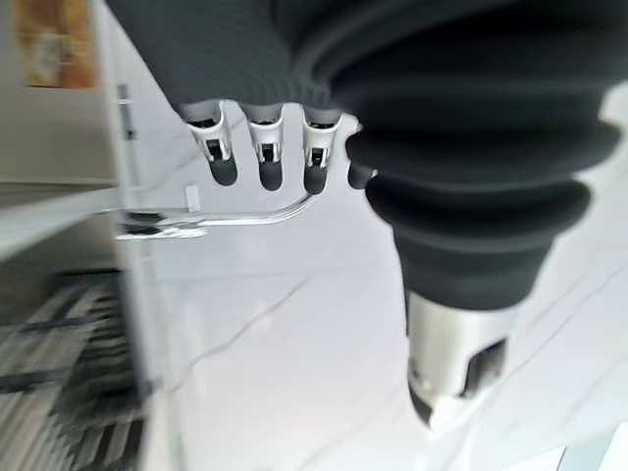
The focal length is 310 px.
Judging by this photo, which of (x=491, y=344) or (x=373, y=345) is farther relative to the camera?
(x=373, y=345)

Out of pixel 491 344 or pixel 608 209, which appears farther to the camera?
pixel 608 209

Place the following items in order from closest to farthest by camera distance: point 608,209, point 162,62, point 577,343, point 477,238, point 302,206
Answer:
point 477,238
point 162,62
point 302,206
point 608,209
point 577,343

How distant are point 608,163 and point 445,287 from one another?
101.4cm

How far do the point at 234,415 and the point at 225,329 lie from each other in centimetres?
21.2

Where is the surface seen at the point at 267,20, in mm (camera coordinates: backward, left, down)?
(-57, 10, -45)

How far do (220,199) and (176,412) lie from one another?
0.421m

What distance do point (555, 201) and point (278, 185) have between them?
159mm

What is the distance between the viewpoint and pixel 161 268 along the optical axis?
1.728 feet

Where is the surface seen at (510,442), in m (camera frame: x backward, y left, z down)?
(-0.977, -0.631, 0.614)

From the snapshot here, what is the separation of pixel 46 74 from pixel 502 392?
1181 mm

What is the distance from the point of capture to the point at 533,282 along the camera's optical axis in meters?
0.060

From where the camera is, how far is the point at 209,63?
2.81 inches

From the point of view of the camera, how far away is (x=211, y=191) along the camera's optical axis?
0.518 metres

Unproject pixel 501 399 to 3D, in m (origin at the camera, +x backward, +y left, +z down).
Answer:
(-0.894, -0.548, 0.434)

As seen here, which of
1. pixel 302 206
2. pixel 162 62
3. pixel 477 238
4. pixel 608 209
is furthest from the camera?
pixel 608 209

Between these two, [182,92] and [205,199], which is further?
[205,199]

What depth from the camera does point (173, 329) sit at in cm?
56.3

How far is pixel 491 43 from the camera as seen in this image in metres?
0.041

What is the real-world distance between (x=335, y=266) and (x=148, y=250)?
13.30 inches

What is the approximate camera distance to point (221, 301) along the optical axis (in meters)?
0.577

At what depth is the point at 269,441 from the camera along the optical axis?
2.312ft

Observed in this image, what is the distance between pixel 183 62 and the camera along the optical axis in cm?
7.2
